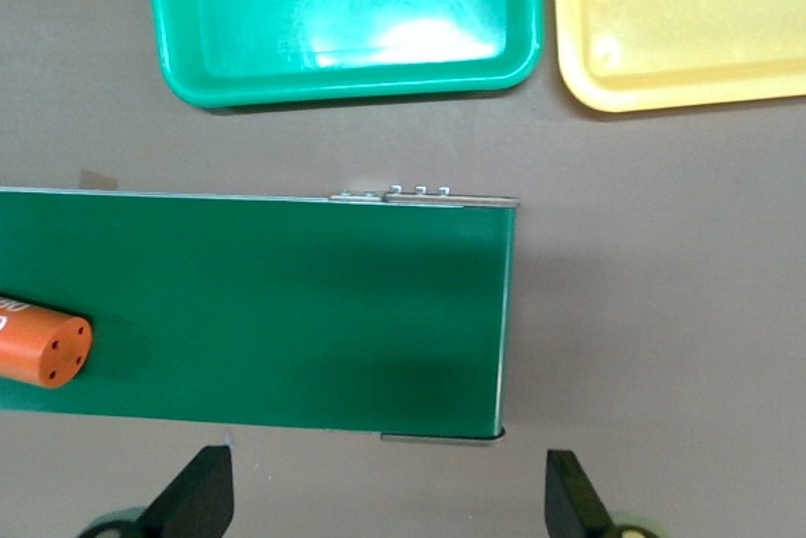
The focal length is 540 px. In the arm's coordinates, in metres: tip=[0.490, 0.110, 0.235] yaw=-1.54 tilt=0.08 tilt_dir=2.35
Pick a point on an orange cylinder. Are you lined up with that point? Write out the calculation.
Orange cylinder: at (36, 346)
Going straight down, the gripper lands at: (426, 317)
Offset right in the image ≈ -0.226 m
Offset up in the image ≈ -0.007 m
Image right, in the arm's axes = (cos(yaw), sin(yaw)) = (cos(-1.54), sin(-1.54)) = (0.031, -1.000)
Image up, in the arm's axes = (-sin(yaw), cos(yaw)) = (1.000, 0.031)
Move = offset right × image right + offset up × image up = -0.226 × (0.031, -1.000) + (-0.007) × (1.000, 0.031) = (-0.014, 0.226) m
Target = tip + move = (0.490, 0.110) + (-0.014, 0.226) = (0.476, 0.336) m
Distance to move = √((-0.014)² + 0.226²) = 0.226 m
Lined up (within 0.02 m)? 0.226 ≥ 0.02, so no
